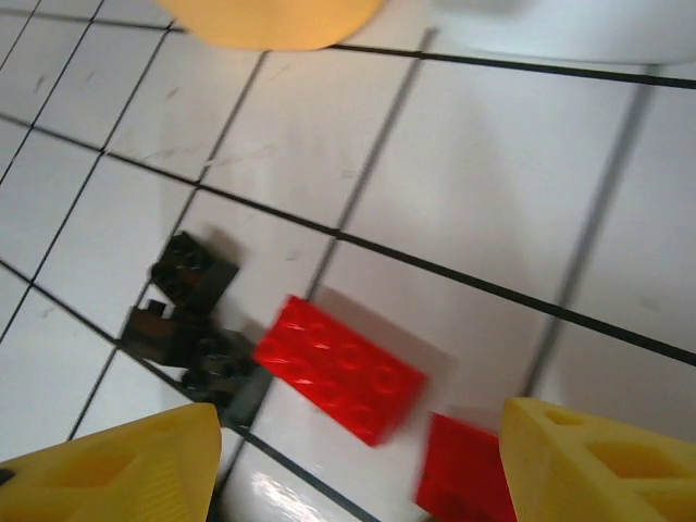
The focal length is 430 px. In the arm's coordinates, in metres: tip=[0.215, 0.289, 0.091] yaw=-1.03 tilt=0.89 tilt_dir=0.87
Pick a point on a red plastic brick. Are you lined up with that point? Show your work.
Red plastic brick: at (361, 385)
Spot straight below the gripper: (431, 424)
Error right in the image ≈ -0.022 m
Error up in the image ≈ 0.014 m
Image right, in the arm's axes = (cos(yaw), sin(yaw)) = (cos(-1.03), sin(-1.03)) = (0.515, -0.857)
Image up, in the arm's axes = (-sin(yaw), cos(yaw)) = (0.857, 0.515)
Move = error right × image right + error up × image up = -0.022 × (0.515, -0.857) + 0.014 × (0.857, 0.515) = (0.001, 0.026) m
Goal = tip + move = (0.215, 0.289) + (0.001, 0.026) = (0.216, 0.315) m
Length of the move = √(0.001² + 0.026²) = 0.026 m
Lined up (within 0.02 m)? 0.026 ≥ 0.02, so no
